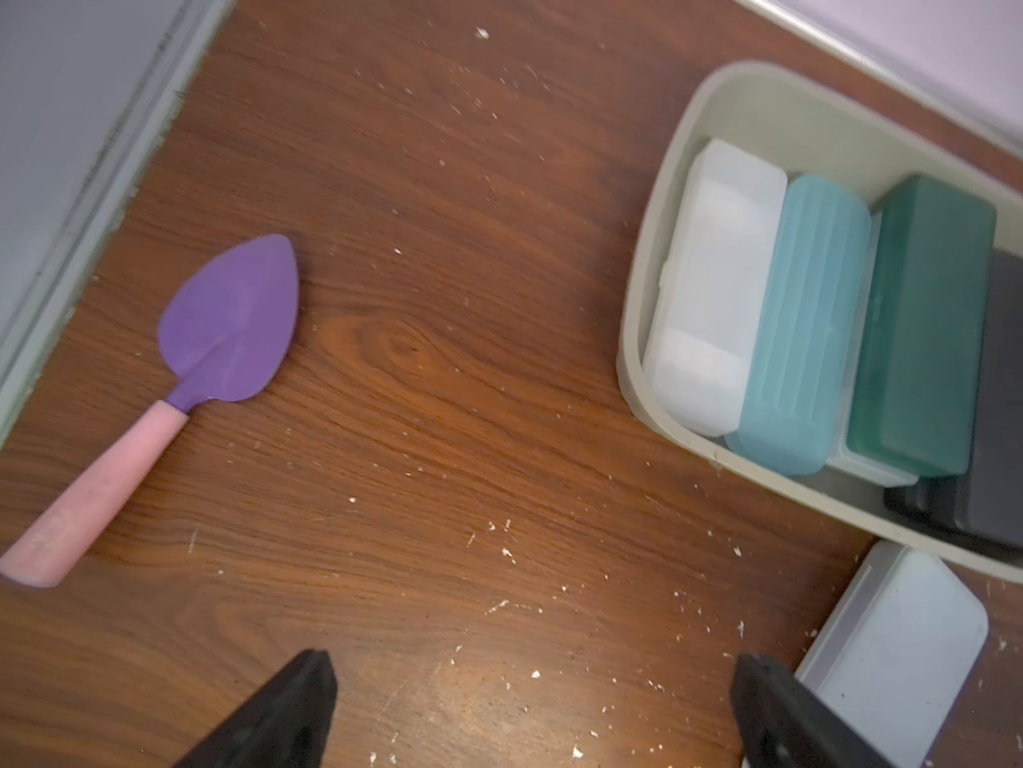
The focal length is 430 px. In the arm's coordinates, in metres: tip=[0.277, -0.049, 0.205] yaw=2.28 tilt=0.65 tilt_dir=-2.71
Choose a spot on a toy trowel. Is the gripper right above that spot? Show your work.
Toy trowel: at (227, 325)
Going straight down, the gripper lands at: (473, 536)
Error right in the picture ≈ -0.155 m
Error up in the picture ≈ 0.125 m
Picture right, in the arm's axes = (cos(yaw), sin(yaw)) = (cos(2.28), sin(2.28)) = (-0.651, 0.759)
Picture up, in the arm's axes = (-sin(yaw), cos(yaw)) = (-0.759, -0.651)
Move = error right · picture right + error up · picture up = -0.155 · (-0.651, 0.759) + 0.125 · (-0.759, -0.651) = (0.006, -0.199) m
New position = tip + move = (0.277, -0.049) + (0.006, -0.199) = (0.283, -0.248) m
Length of the move = √(0.006² + (-0.199)²) = 0.199 m
Lined up (within 0.02 m)? 0.199 ≥ 0.02, so no
